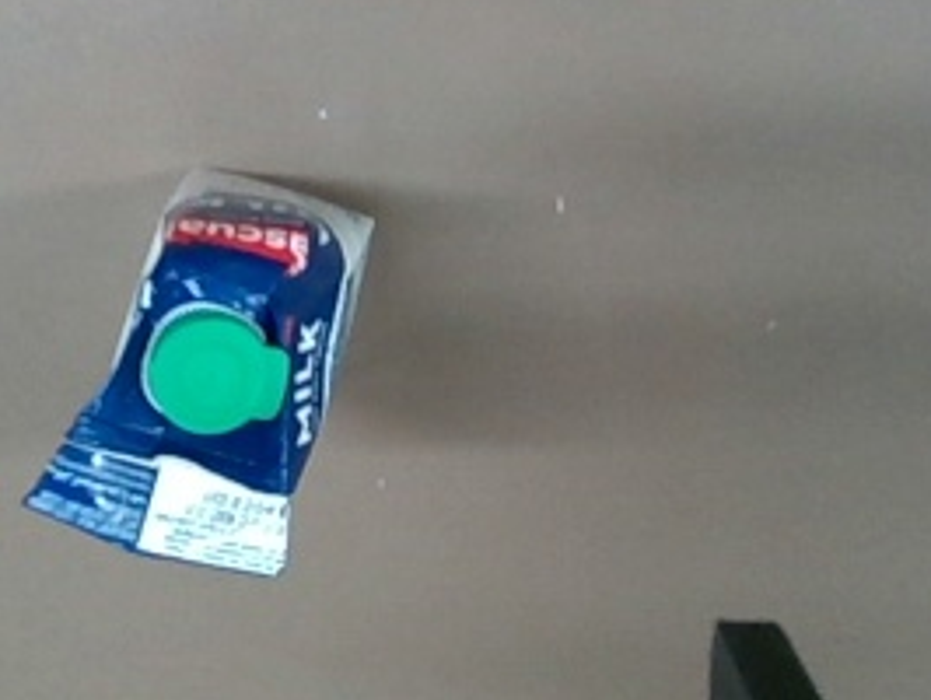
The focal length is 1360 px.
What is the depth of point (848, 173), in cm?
53.8
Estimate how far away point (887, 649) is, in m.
0.57
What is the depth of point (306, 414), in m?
0.42
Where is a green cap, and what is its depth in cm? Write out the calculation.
Location: (215, 376)
Endpoints: (162, 323), (256, 417)
Apparent size = sqrt((256 - 162)**2 + (417 - 323)**2) = 133 px
Real size ~ 3.4 cm
Depth = focal length * real size / apparent size = 1360 * 3.4 / 133 = 34.8 cm
